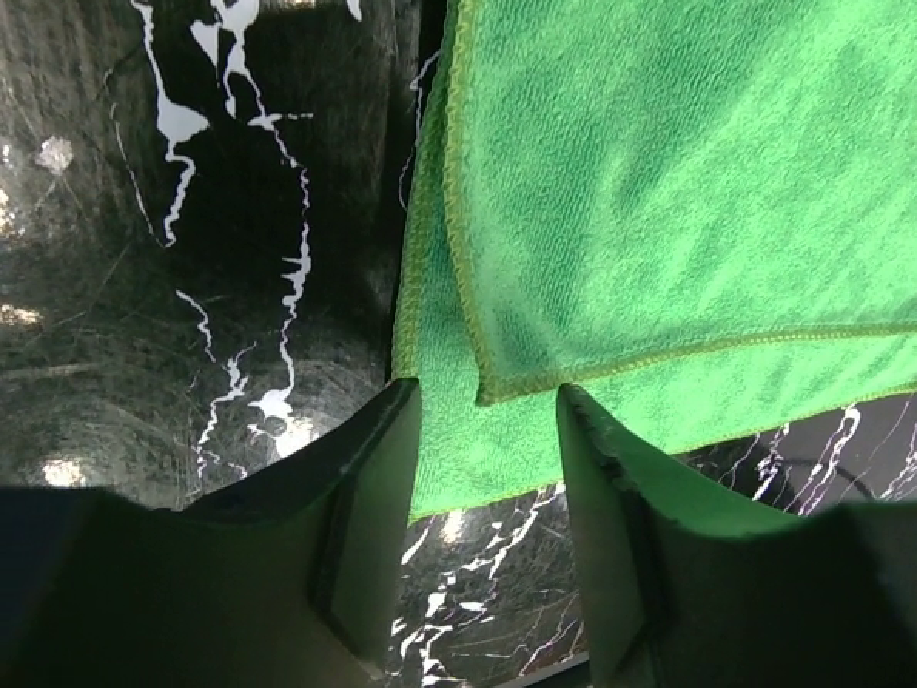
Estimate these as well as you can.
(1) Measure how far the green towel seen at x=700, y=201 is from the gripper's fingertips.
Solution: From the end effector fingertips to the green towel seen at x=700, y=201 it is 8.1 centimeters.
